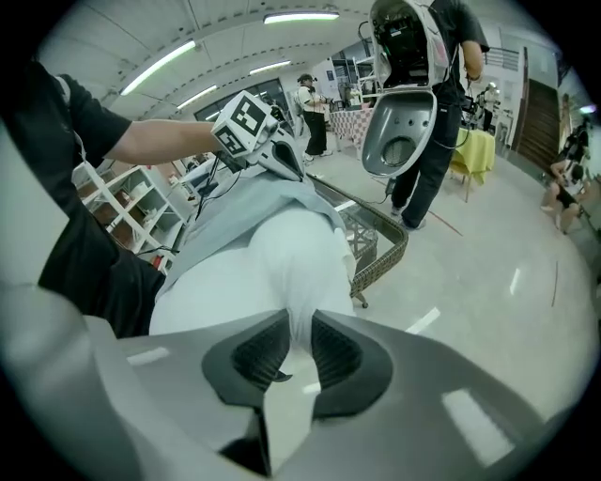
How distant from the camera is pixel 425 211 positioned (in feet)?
2.816

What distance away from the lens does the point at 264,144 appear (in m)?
0.226

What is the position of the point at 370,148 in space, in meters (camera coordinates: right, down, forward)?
(0.367, -0.479, 0.615)

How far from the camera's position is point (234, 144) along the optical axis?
190 millimetres

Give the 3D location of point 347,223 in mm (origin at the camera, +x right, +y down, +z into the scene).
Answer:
(132, -49, 376)

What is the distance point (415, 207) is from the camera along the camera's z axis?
882mm

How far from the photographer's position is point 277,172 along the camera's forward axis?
0.264 meters

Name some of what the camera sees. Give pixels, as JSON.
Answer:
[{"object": "grey moulded shell", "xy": [404, 123]}, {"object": "pillowcase", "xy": [235, 211]}, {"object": "wicker stand", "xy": [376, 250]}, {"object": "white pillow", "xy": [272, 272]}]

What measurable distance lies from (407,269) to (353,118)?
209.8cm

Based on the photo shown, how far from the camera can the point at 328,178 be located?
6.301ft

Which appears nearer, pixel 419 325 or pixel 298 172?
pixel 298 172

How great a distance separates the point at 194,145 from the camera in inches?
8.47

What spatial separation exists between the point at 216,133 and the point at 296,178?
0.569 ft

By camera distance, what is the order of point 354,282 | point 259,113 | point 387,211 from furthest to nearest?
point 387,211
point 354,282
point 259,113

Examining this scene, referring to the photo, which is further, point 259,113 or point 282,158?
point 282,158

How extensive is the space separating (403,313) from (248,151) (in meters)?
1.022

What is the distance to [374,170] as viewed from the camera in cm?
58.3

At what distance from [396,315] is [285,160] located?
3.122 feet
